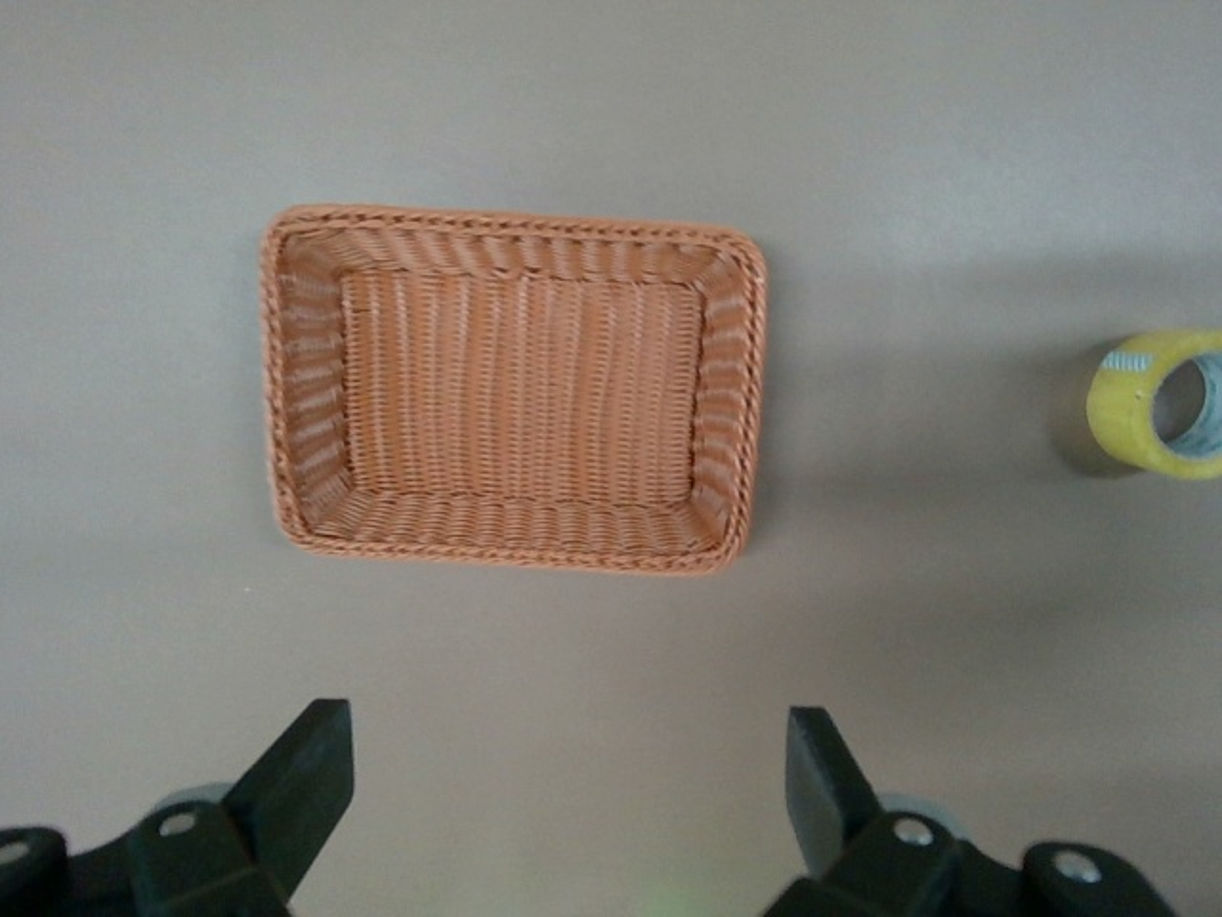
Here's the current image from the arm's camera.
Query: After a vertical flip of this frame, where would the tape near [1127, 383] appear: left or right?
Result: right
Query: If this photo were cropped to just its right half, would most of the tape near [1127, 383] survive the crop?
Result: yes
